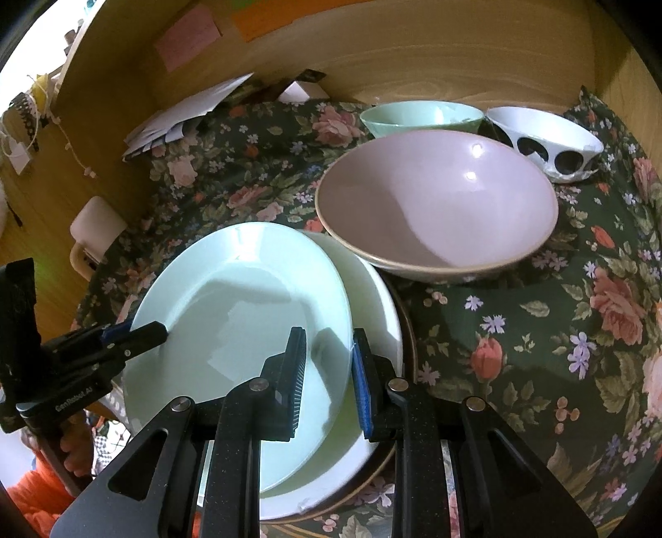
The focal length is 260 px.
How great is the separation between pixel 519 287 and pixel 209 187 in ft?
1.294

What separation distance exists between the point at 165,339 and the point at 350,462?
160mm

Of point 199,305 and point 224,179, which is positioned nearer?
point 199,305

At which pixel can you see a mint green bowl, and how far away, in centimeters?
[418, 118], 27.3 centimeters

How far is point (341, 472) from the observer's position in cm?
8.4

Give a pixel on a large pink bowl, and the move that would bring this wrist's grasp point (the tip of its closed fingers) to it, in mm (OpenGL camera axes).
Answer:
[438,207], offset (88, 89, -51)

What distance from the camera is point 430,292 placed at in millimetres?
146

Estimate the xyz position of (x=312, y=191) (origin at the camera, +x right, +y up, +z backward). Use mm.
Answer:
(-12, 89, -265)

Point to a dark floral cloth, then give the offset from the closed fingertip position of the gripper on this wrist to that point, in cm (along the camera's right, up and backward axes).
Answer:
[517, 331], offset (10.4, 0.6, 2.2)

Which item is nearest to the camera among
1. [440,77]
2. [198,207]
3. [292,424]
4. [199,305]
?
[292,424]

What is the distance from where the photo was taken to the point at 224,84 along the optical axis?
0.883 ft

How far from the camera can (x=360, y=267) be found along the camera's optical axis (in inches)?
5.54

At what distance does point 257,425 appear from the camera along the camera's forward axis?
0.064 m

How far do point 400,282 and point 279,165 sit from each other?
25.1cm

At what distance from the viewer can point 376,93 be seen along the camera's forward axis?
0.293m

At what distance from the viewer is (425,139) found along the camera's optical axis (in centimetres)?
17.9

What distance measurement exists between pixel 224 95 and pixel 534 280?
342 mm

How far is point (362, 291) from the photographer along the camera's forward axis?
0.133 m

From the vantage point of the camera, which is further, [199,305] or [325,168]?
[325,168]

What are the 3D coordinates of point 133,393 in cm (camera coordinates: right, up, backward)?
(-13.4, -8.3, -12.9)
